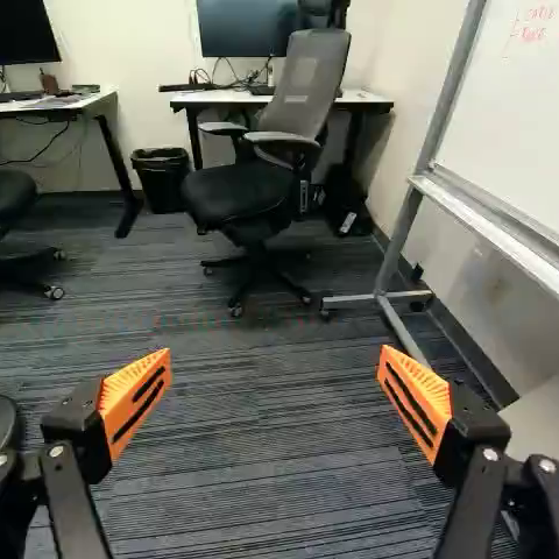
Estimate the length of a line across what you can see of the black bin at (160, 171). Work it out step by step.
True size: about 46.3 cm
Edge pixels: (159, 148), (162, 213)
Size in the image = sqrt((162 - 159)^2 + (213 - 148)^2) = 65 px
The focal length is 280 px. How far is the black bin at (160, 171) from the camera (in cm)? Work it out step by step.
Depth = focal length * true size / size in the image = 280 * 46.3 / 65 = 199.4 cm
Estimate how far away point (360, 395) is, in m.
1.03
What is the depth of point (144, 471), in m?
0.84
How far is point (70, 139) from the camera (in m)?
1.95
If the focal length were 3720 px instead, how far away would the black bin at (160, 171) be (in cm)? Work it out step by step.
Depth = focal length * true size / size in the image = 3720 * 46.3 / 65 = 2649.8 cm
